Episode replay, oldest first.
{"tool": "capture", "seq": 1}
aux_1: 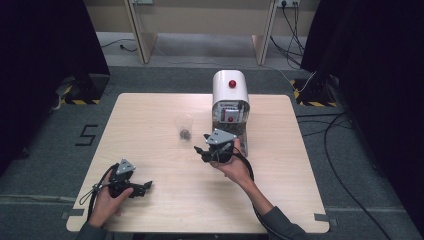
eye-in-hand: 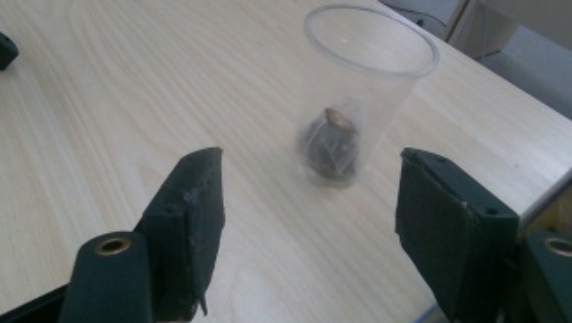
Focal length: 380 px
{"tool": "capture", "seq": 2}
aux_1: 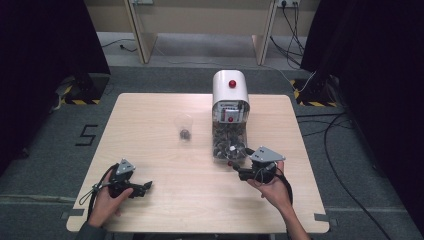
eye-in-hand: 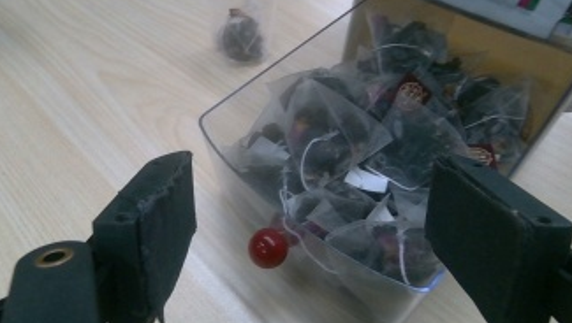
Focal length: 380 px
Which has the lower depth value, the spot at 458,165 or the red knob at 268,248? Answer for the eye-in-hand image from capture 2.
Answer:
The spot at 458,165.
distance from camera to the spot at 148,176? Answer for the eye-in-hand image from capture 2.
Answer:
8.3 centimetres.
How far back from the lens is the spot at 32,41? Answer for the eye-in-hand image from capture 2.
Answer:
32.3 centimetres.
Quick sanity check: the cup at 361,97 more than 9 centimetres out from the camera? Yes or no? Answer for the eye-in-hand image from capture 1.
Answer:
Yes.
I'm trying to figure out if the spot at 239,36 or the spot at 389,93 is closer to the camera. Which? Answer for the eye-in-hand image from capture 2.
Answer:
The spot at 389,93.
